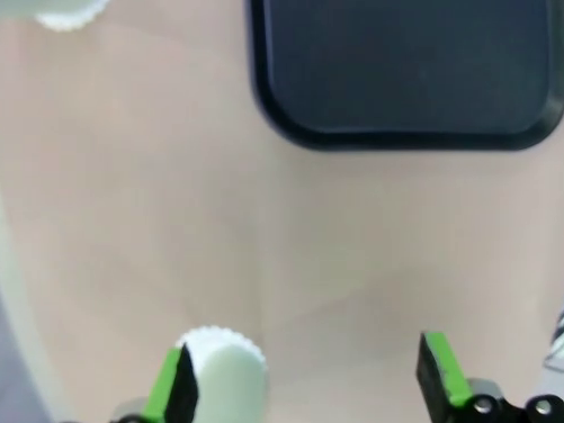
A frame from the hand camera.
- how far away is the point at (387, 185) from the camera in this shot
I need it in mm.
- 330mm
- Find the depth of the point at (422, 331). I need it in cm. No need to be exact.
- 37cm
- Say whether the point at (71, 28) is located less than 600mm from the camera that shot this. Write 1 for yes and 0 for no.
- 1
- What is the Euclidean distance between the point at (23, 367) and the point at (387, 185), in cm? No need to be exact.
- 190cm
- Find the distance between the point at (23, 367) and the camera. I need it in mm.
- 1534mm
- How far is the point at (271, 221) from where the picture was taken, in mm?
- 348mm
